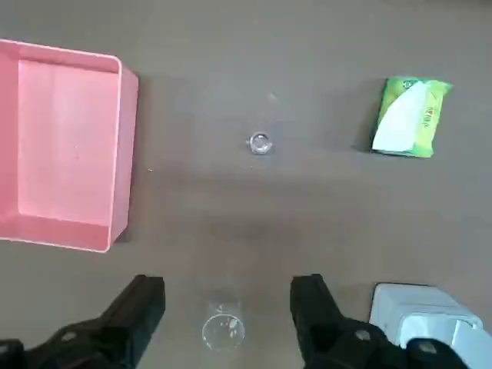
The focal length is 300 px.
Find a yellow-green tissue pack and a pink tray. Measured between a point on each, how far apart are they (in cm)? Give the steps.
Yellow-green tissue pack: pixel (412, 99), depth ≈ 49.8 cm
Pink tray: pixel (69, 100), depth ≈ 55.8 cm
Difference across the image ≈ 61.5 cm
Depth difference = 55.8 − 49.8 = 6.0 cm
Straight-line distance = √(difference across the image² + depth difference²) = √(61.5² + 6.0²) = 61.8 cm
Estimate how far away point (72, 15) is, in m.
0.534
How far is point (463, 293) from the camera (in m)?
0.633
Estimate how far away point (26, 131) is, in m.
0.567
